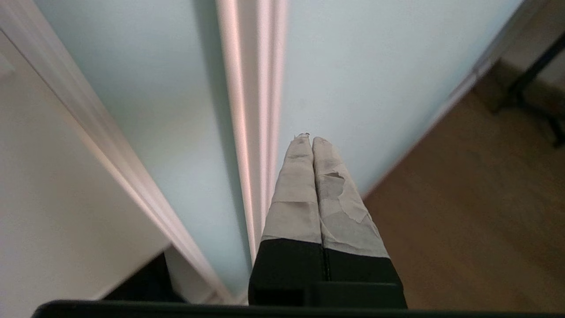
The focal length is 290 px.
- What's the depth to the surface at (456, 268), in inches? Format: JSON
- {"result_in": 38.4}
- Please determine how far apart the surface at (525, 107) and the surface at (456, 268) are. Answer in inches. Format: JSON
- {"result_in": 34.4}
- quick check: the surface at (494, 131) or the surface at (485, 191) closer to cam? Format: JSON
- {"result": "surface at (485, 191)"}
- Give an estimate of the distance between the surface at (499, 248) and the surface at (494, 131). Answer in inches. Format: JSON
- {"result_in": 22.3}
